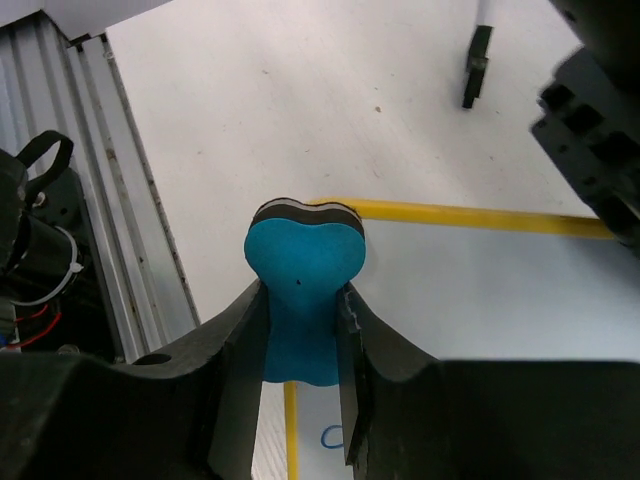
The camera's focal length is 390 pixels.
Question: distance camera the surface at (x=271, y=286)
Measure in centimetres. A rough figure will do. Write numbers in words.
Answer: Thirteen centimetres

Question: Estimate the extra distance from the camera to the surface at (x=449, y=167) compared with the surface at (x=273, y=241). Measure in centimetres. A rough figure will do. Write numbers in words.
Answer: Twenty centimetres

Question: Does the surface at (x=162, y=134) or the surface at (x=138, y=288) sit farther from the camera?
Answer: The surface at (x=162, y=134)

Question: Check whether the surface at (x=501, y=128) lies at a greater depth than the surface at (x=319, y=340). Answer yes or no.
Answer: Yes

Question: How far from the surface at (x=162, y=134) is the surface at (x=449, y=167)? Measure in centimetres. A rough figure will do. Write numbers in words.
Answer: Twenty-six centimetres

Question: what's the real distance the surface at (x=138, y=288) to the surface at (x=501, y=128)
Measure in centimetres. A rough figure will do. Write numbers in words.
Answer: Thirty-three centimetres

